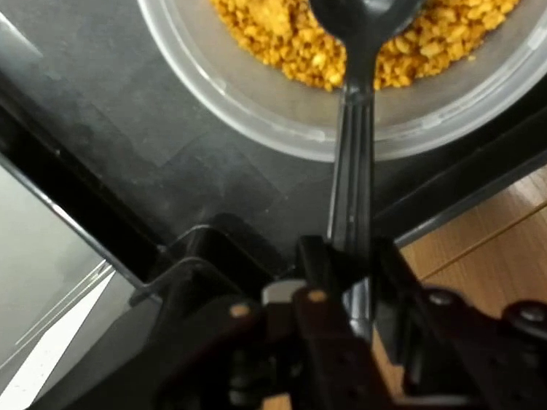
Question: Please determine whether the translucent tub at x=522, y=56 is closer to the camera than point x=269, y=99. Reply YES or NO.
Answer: YES

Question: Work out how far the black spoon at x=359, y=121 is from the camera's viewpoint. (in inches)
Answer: 6.0

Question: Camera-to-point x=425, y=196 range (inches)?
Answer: 7.9

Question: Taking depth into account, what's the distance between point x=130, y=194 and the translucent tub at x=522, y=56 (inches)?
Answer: 6.1

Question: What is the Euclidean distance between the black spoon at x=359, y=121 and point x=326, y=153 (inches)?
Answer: 0.6

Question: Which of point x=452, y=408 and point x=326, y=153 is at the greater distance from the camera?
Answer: point x=326, y=153

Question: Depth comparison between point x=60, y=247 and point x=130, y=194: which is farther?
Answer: point x=60, y=247

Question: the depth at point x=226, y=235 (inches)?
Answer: 9.1

